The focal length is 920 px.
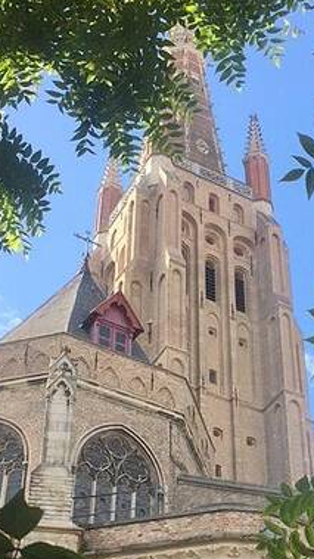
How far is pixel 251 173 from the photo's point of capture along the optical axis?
196 feet

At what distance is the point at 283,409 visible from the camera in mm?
44467

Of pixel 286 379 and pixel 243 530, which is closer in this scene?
pixel 243 530

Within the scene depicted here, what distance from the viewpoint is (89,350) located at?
29393 millimetres

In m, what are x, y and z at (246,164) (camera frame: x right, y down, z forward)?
(5.90, -7.43, 60.87)

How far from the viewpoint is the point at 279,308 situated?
161 ft

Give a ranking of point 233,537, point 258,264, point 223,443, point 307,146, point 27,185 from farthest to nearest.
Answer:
point 258,264
point 223,443
point 233,537
point 27,185
point 307,146

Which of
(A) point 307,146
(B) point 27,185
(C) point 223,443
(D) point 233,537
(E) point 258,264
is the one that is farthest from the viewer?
(E) point 258,264

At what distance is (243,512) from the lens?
18.5m

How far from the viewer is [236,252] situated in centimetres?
5252

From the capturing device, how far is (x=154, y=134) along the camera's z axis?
7.03 meters

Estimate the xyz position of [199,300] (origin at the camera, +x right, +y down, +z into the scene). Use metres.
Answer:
(2.25, 1.10, 48.29)

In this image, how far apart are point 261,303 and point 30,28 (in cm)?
4443

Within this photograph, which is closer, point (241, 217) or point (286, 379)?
point (286, 379)

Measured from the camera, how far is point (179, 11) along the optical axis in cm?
658

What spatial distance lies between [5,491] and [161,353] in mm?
20452

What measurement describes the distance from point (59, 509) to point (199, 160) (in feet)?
132

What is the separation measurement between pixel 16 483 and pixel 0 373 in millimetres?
4165

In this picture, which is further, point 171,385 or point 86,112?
point 171,385

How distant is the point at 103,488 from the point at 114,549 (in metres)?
6.14

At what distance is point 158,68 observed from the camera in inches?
255

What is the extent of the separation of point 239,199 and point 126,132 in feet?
161

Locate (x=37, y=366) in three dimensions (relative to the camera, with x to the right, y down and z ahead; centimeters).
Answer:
(-358, 263, 2774)
